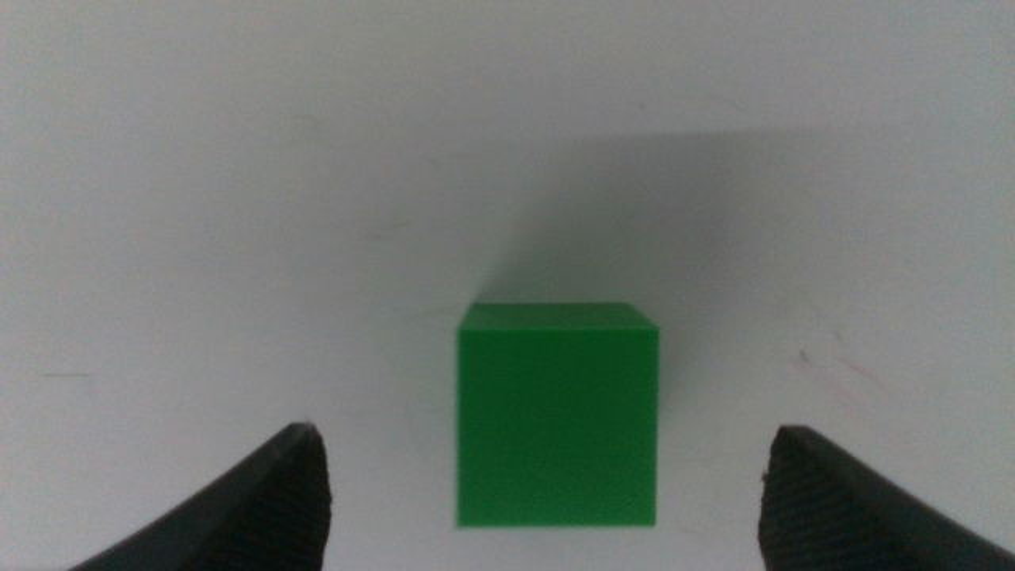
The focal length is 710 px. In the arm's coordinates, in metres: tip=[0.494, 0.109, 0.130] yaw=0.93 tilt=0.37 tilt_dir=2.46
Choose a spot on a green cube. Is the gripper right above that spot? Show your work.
Green cube: pixel (559, 359)
Going straight down, the gripper lands at: (528, 425)
Offset right in the picture: about 0.008 m
Offset up in the picture: about 0.016 m
Picture right, in the arm's axes = (cos(yaw), sin(yaw)) = (cos(0.93), sin(0.93)) = (0.598, 0.802)
Picture up, in the arm's axes = (-sin(yaw), cos(yaw)) = (-0.802, 0.598)
Move = offset right * picture right + offset up * picture up = 0.008 * (0.598, 0.802) + 0.016 * (-0.802, 0.598) = (-0.008, 0.016) m
Goal = tip + move = (0.494, 0.109) + (-0.008, 0.016) = (0.486, 0.125) m
Distance to move = sqrt((-0.008)^2 + 0.016^2) = 0.018 m
Lined up (within 0.02 m)? 0.018 < 0.02, so yes
